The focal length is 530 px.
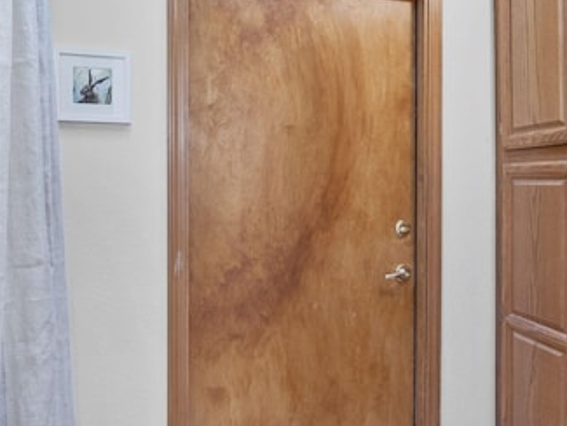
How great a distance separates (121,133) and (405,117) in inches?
42.5

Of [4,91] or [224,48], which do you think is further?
[224,48]

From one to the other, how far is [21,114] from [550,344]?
1756 millimetres

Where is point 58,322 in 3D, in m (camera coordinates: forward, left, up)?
(1.46, 0.58, -0.28)

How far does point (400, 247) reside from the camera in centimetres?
214

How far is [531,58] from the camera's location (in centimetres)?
185

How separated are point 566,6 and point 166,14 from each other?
4.38 feet

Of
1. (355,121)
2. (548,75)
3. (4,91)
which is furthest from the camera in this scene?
(355,121)

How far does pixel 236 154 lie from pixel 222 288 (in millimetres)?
498

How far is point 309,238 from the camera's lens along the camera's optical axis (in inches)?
81.2

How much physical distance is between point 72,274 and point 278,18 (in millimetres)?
1158

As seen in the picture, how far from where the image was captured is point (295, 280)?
206 cm

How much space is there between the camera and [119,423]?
1.88m

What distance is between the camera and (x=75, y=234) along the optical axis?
1.83 m

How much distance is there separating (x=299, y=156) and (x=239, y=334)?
701 mm

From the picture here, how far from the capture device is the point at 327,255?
208 cm

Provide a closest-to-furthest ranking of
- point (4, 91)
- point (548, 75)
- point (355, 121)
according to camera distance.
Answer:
point (4, 91)
point (548, 75)
point (355, 121)

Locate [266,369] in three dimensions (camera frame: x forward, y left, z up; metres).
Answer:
(2.05, 0.06, -0.58)

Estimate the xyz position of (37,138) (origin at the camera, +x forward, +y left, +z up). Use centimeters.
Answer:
(133, 59, 18)

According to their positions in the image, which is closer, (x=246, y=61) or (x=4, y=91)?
(x=4, y=91)

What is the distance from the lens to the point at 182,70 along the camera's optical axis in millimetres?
1837

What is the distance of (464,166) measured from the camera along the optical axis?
2.10 m

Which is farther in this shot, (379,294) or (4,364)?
(379,294)
